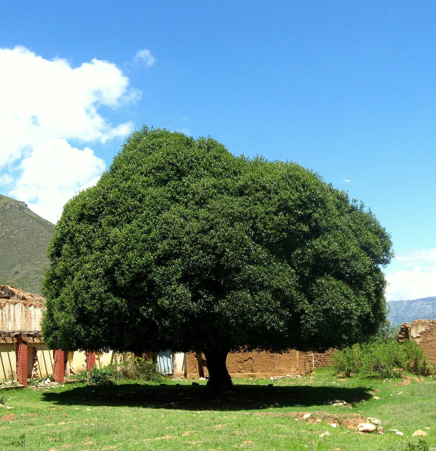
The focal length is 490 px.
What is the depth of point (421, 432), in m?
10.789
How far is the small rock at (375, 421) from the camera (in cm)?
1230.1
